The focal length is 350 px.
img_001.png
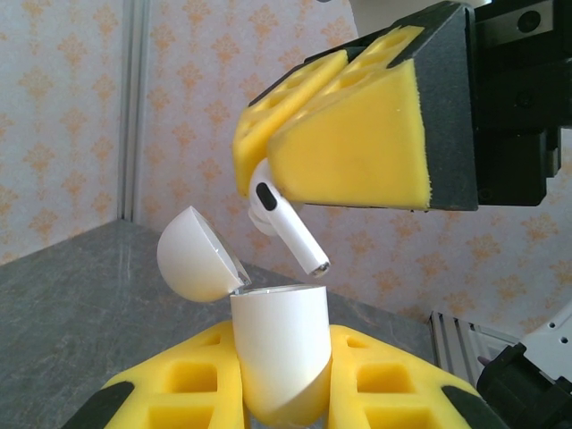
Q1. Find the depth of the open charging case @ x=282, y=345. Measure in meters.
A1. 0.066 m

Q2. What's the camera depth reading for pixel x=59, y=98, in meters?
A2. 0.616 m

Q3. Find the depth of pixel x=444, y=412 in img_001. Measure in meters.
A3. 0.054 m

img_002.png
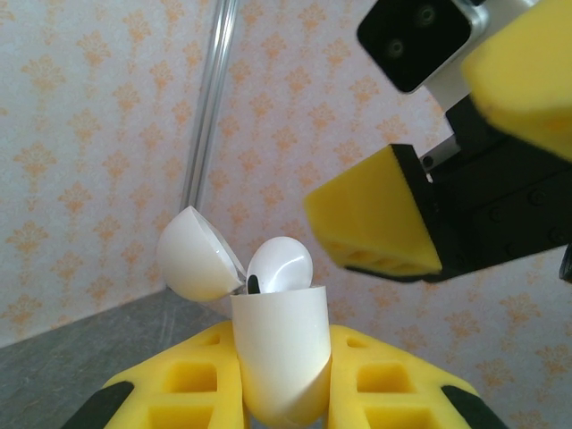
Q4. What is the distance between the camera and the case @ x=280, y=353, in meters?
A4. 0.067 m

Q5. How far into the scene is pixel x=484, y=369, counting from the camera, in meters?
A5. 0.605 m

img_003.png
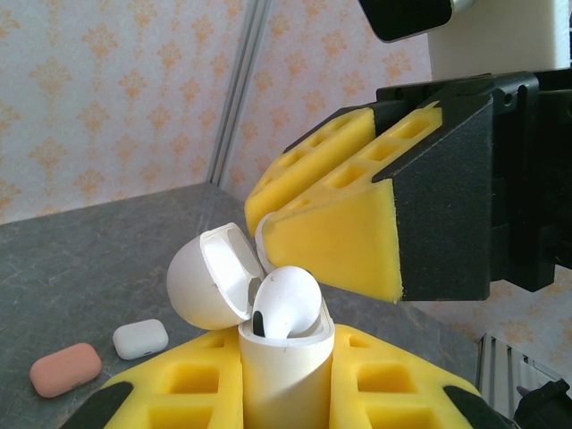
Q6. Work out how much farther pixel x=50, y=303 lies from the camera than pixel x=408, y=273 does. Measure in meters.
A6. 0.344 m

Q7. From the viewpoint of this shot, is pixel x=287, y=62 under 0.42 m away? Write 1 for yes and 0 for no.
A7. 0

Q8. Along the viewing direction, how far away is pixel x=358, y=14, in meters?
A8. 0.687 m

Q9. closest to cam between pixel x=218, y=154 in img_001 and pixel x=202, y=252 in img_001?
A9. Pixel x=202, y=252 in img_001

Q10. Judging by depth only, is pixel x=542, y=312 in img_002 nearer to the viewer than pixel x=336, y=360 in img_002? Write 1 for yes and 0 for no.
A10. 0

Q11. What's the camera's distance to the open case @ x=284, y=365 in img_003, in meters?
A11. 0.068 m

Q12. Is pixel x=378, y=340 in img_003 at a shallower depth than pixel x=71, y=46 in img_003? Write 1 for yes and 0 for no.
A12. 1

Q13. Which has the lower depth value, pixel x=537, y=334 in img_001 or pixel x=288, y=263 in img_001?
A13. Pixel x=537, y=334 in img_001

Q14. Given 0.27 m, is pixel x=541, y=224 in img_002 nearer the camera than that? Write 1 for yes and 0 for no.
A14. 1

